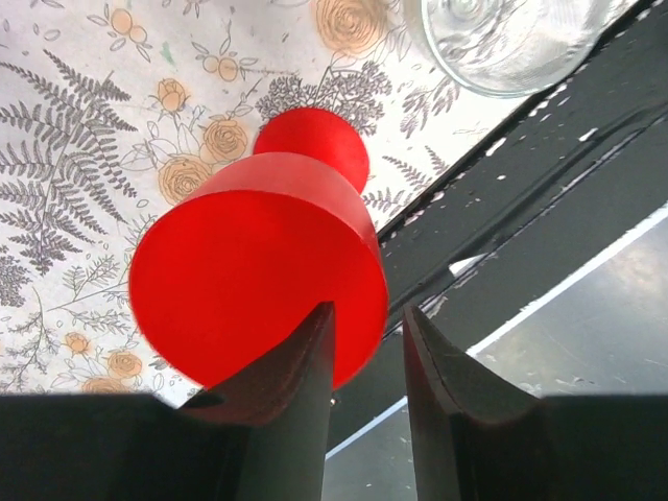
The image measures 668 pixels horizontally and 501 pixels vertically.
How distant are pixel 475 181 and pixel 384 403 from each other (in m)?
0.212

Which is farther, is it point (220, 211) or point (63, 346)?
point (63, 346)

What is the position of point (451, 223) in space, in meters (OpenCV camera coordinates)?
(0.083, -0.019, 0.310)

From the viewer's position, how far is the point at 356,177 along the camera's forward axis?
28.0cm

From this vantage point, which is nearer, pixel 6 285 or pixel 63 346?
pixel 6 285

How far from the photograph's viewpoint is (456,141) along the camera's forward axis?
0.929 ft

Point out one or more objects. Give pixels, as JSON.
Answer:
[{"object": "red wine glass", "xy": [244, 261]}]

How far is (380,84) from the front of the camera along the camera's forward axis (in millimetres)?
270

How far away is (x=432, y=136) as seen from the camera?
0.283m

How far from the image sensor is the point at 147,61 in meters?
0.272

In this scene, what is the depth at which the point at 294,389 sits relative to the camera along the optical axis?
79 mm

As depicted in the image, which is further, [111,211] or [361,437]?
[361,437]

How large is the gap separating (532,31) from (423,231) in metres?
0.140

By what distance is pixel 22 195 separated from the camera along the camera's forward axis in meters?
0.317

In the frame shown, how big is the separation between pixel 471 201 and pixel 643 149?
116 millimetres

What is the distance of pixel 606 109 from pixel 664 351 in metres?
0.224

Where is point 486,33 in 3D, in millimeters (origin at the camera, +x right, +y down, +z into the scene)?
(89, -125, 252)

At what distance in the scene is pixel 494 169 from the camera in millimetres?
290
